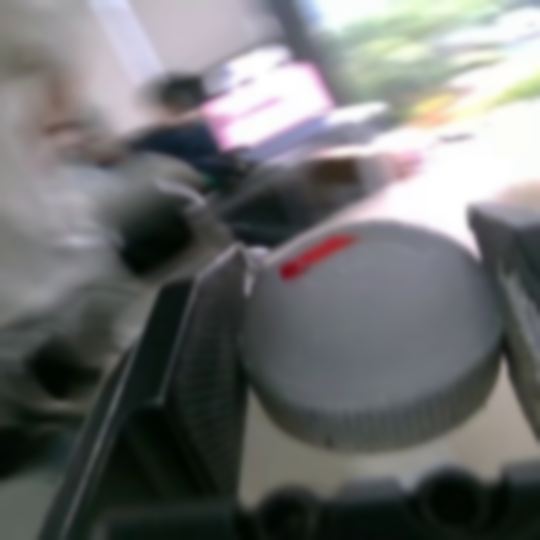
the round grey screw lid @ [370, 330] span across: 43 millimetres.
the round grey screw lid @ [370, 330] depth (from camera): 84 millimetres.
